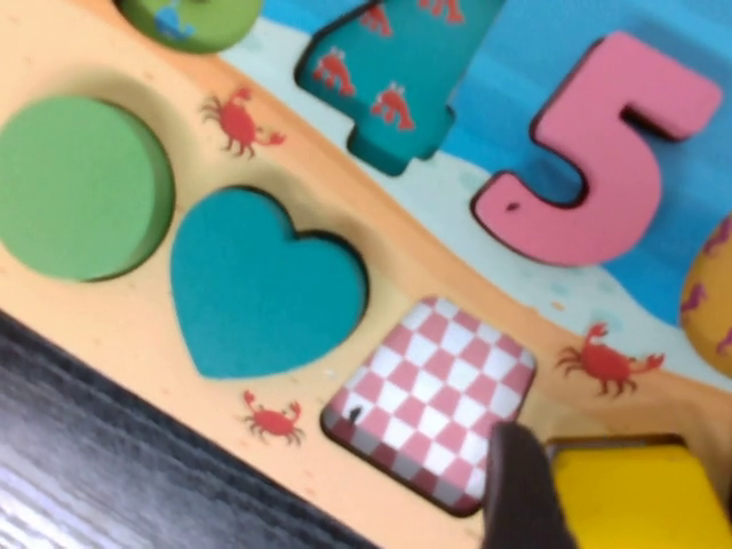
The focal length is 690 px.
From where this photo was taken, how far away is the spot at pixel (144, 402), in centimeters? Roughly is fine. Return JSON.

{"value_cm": 14}

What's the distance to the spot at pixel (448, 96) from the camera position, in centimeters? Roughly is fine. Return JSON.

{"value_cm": 12}

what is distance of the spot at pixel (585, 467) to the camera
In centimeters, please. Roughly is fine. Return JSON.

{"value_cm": 12}

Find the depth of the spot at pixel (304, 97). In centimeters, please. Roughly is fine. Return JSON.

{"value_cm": 12}

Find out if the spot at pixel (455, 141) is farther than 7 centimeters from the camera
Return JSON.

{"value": true}

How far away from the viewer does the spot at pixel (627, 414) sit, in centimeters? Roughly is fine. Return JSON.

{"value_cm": 12}

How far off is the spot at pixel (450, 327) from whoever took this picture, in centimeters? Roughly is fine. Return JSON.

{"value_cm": 13}

